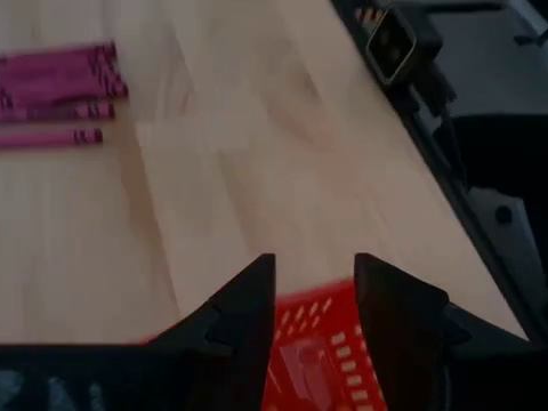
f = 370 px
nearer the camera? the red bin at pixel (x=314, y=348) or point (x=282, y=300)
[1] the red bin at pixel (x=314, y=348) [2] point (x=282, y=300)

2

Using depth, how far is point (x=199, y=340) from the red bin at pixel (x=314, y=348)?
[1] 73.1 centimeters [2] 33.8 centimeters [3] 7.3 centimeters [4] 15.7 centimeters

4

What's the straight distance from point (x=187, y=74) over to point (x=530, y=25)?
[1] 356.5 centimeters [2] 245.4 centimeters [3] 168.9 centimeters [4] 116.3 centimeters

2

